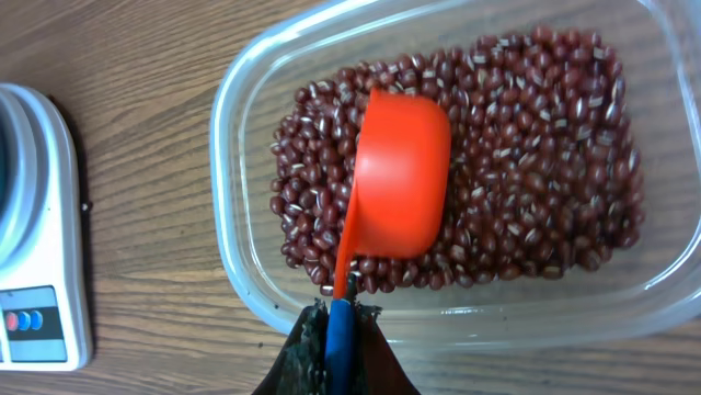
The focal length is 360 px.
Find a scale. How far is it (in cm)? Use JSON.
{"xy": [45, 328], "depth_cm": 25.2}
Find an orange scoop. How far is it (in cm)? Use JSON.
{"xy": [402, 157], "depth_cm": 11.2}
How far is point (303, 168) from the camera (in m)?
0.149
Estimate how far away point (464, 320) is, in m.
0.171
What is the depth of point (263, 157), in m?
0.216
